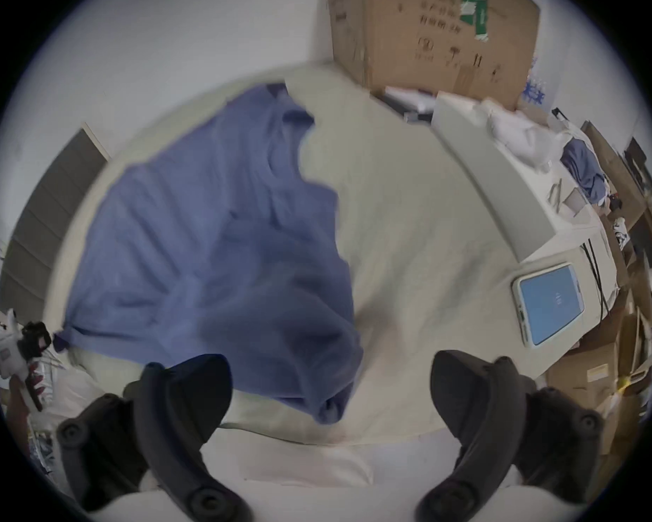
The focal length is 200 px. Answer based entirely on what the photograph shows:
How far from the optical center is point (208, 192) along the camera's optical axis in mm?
220

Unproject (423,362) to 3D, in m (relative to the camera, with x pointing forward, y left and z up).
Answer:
(0.132, -0.077, -0.079)

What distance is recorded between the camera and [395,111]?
0.954 feet

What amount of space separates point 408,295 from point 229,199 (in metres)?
0.212

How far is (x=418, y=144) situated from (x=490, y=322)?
0.250m

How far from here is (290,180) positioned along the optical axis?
21.6 cm

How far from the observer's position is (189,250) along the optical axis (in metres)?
0.195

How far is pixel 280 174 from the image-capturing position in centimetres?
22.4

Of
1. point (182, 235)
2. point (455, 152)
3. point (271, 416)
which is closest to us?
point (271, 416)

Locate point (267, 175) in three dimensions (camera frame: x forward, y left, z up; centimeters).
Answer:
(22.7, 7.3, 10.6)

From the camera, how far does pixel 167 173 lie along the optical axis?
0.889ft

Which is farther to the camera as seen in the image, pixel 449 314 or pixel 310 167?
pixel 310 167

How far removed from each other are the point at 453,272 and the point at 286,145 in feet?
0.874

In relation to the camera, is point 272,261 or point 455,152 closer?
point 272,261

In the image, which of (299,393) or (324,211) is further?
(324,211)

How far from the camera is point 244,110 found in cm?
31.5

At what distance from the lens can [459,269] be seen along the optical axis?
15.9 cm

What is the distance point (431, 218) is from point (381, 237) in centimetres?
6.2

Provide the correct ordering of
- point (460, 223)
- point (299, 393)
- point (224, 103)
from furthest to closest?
point (224, 103) → point (460, 223) → point (299, 393)

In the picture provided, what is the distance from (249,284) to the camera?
0.203m

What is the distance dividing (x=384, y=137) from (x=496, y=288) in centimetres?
24.6

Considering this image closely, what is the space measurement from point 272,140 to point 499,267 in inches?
13.23

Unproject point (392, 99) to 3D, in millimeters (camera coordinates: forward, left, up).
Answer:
(312, -138, 335)
